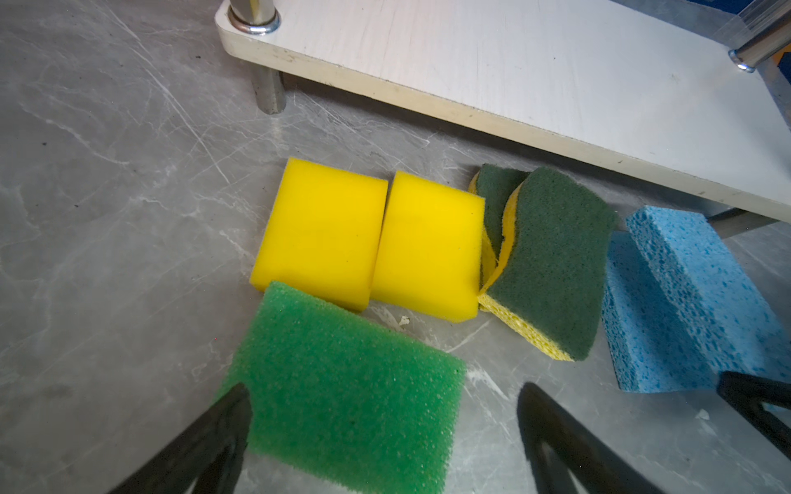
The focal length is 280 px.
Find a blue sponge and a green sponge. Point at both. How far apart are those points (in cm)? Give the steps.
Blue sponge: at (660, 362), depth ≈ 21.0 cm
Green sponge: at (355, 393), depth ≈ 13.6 cm
Difference in the image plane ≈ 22.4 cm
Depth difference = 21.0 - 13.6 = 7.4 cm
Distance = √(difference in the image plane² + depth difference²) = √(22.4² + 7.4²) = 23.6 cm
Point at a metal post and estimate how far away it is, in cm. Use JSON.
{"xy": [265, 19], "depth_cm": 17.1}
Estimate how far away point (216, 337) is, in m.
0.169
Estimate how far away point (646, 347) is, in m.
0.212
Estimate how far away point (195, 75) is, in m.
0.230
